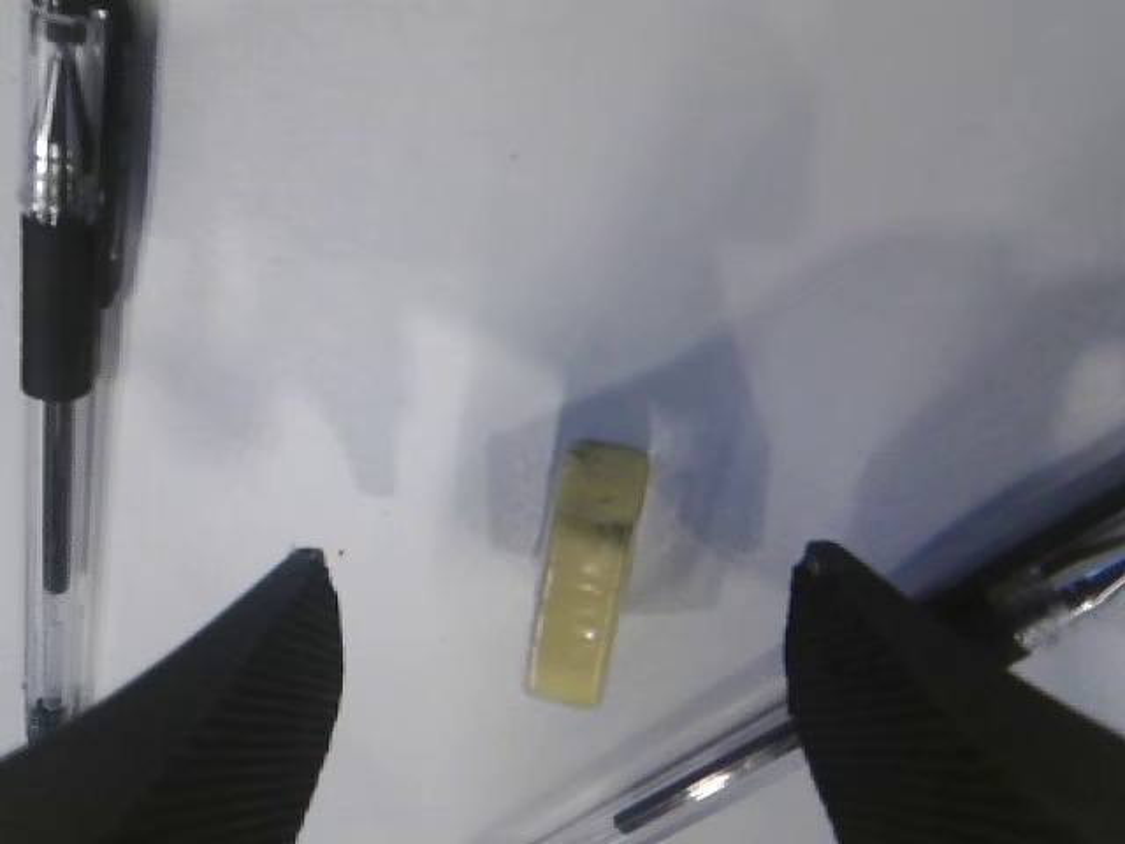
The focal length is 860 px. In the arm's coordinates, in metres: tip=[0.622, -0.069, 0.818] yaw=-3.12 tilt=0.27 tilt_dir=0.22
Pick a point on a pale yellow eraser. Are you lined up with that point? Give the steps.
Pale yellow eraser: at (589, 570)
Going straight down, the gripper lands at: (557, 570)
Error right in the picture ≈ 0.005 m
Error up in the picture ≈ 0.003 m
Picture right, in the arm's axes = (cos(yaw), sin(yaw)) = (cos(-3.12), sin(-3.12)) = (-1.000, -0.022)
Picture up, in the arm's axes = (-sin(yaw), cos(yaw)) = (0.022, -1.000)
Move = error right × picture right + error up × picture up = 0.005 × (-1.000, -0.022) + 0.003 × (0.022, -1.000) = (-0.005, -0.003) m
New position = tip + move = (0.622, -0.069) + (-0.005, -0.003) = (0.617, -0.072) m
Length of the move = √((-0.005)² + (-0.003)²) = 0.006 m
Lined up (within 0.02 m)? 0.006 < 0.02, so yes
